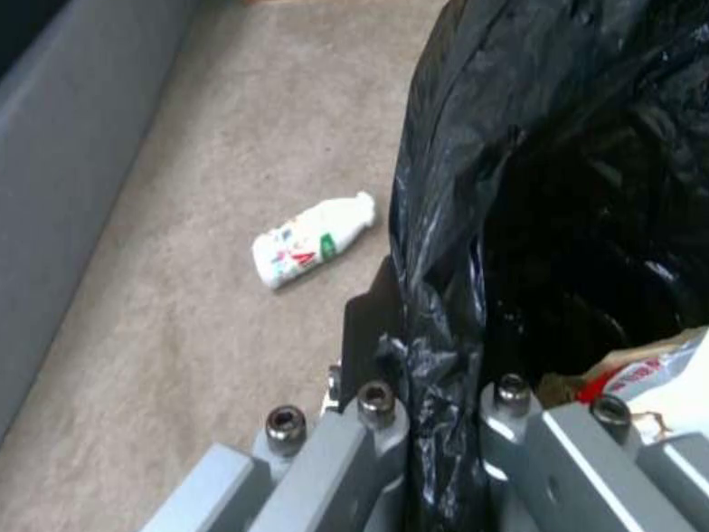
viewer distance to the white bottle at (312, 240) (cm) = 51
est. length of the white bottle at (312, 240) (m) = 0.15
